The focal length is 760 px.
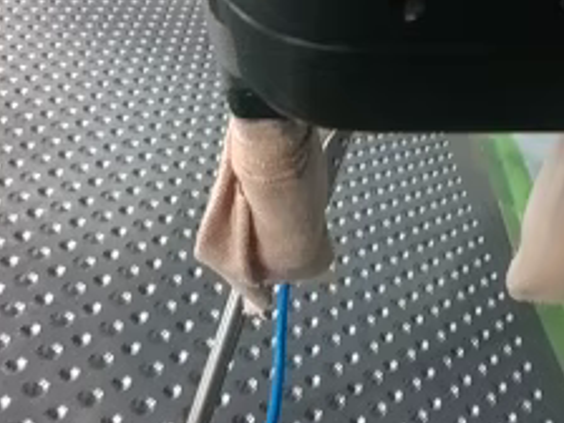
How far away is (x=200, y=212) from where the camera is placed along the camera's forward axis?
0.434 m

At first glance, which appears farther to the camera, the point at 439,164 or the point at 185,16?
the point at 185,16

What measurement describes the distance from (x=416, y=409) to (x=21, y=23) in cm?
40.1

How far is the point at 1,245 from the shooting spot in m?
0.372

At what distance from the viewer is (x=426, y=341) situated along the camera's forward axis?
392 millimetres

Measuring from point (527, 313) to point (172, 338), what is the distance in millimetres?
214

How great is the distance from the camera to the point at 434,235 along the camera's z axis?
48.7 cm

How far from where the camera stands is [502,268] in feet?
1.563

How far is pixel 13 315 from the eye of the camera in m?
0.335

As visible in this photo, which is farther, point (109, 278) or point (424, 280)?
point (424, 280)

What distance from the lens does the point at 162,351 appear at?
33.9 cm

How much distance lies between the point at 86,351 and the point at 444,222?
261mm

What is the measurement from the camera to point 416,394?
357 millimetres

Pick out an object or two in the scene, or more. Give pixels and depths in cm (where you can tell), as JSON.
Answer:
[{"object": "thin metal post", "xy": [210, 378], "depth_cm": 27.4}, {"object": "blue cable", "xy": [275, 378]}]

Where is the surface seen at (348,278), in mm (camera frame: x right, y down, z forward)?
(36, 37, 420)

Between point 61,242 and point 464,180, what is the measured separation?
307mm

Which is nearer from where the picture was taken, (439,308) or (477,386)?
(477,386)

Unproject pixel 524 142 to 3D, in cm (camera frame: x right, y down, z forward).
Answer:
(22.0, -6.3, 67.4)
